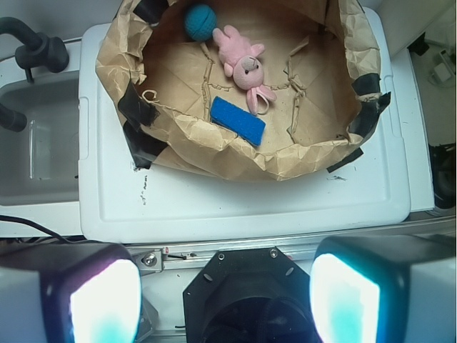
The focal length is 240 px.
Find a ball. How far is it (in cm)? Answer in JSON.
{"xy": [201, 17], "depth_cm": 27.4}
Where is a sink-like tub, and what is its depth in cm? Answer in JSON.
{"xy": [45, 101], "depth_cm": 31.1}
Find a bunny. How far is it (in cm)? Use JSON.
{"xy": [238, 55], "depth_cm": 27.7}
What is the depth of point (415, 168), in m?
0.283
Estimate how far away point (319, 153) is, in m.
0.185
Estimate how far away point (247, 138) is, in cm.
27.3
